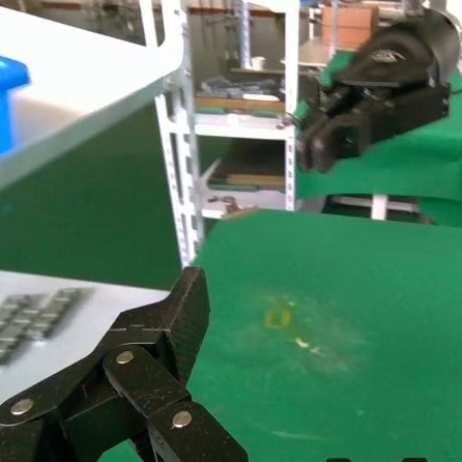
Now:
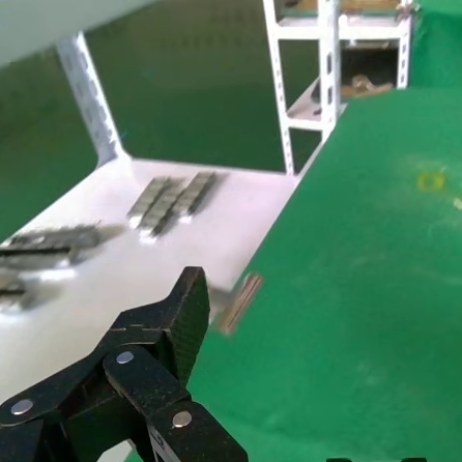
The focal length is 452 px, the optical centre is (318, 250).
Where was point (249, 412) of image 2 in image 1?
out of view
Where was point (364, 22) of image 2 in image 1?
[254, 121]
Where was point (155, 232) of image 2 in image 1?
[1, 362]
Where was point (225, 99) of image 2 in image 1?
[122, 175]
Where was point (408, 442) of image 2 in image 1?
out of view
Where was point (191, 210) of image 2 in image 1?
[46, 334]
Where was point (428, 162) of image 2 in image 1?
[279, 295]
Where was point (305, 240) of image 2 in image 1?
hidden
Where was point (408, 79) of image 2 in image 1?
[294, 176]
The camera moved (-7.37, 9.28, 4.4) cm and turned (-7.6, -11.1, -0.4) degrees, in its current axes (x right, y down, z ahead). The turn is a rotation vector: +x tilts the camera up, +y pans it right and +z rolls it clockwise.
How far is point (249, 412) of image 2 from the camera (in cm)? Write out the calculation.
Match in image 1: out of view, so can't triangulate
Depth ~ 32.8 cm
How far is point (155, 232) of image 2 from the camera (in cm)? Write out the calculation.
Match in image 1: (1, 362)
Lens distortion: small
Without the rotation = (1, 362) rotated by (7.6, 11.1, 0.4) degrees = (122, 290)
Shift in y = 290 - 232 = 58 px
Pixels from centre = 290 - 250 = 40 px
Depth = (focal length * move down - pixels from centre * move ahead) / shift = (452 * 9.28 - 40 * 4.4) / 58 = (4194.56 - 176) / 58 = 4018.56 / 58 = 69.3 cm
